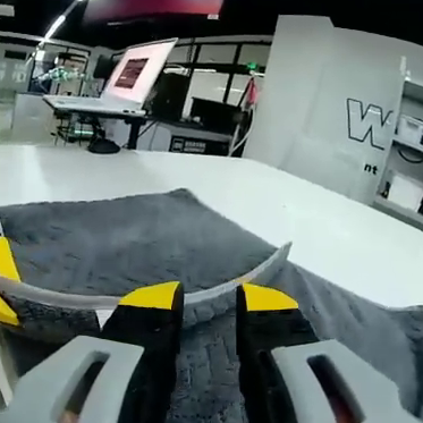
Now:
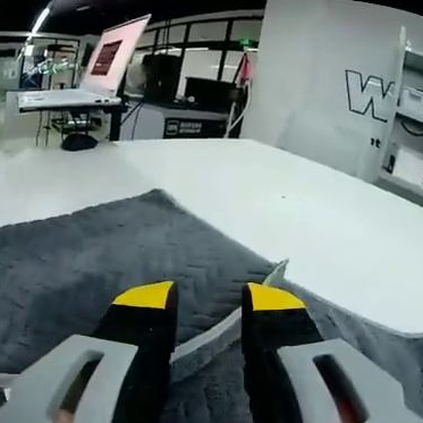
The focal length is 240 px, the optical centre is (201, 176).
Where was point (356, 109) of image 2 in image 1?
[355, 136]
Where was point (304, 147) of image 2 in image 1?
[303, 170]
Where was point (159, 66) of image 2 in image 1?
[168, 84]
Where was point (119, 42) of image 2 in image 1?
[145, 59]
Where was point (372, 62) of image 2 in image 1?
[372, 91]
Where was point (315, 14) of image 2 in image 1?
[322, 42]
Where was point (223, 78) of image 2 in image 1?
[229, 101]
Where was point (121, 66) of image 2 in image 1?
[148, 81]
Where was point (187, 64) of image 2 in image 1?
[194, 84]
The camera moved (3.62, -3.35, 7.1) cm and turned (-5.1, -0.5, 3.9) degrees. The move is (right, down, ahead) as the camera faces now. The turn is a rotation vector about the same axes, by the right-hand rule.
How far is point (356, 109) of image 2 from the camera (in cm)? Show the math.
Same point in image 1: (355, 136)
Lens distortion: too large to triangulate
Depth by eye ≈ 207.2 cm
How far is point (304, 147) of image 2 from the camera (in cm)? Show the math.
Same point in image 1: (303, 170)
Lens distortion: too large to triangulate
Depth by eye ≈ 109.3 cm
